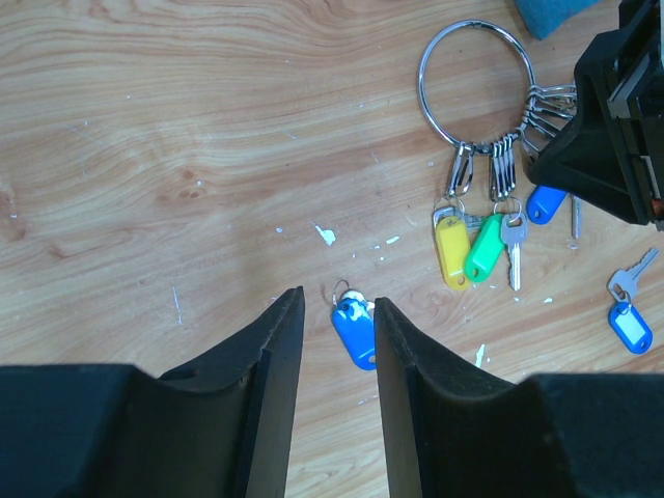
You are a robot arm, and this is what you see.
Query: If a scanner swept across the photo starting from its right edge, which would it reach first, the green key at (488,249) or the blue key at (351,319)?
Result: The green key.
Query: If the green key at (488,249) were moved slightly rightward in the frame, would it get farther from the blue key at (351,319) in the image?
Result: Yes.
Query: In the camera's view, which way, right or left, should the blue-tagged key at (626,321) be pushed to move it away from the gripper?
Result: Right.
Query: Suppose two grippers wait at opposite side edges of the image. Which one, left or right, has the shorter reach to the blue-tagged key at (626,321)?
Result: Right.
